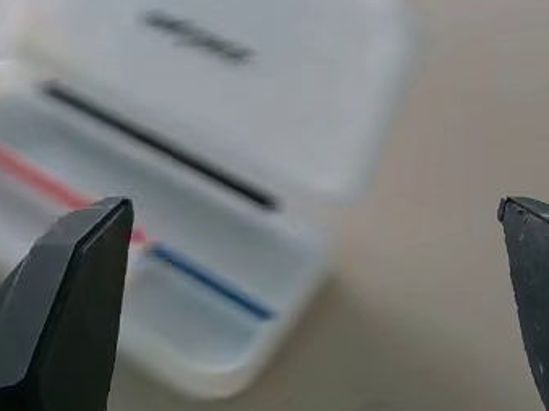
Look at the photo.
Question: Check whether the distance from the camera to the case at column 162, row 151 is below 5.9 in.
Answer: No.

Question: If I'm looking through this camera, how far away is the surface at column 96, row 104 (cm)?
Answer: 31.8 cm.

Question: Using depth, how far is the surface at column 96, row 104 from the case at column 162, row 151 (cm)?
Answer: 4.6 cm.

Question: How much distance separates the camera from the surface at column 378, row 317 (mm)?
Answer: 250 mm.

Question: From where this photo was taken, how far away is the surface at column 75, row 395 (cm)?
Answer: 9.1 cm.

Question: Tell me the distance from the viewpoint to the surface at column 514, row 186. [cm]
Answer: 30.4 cm.

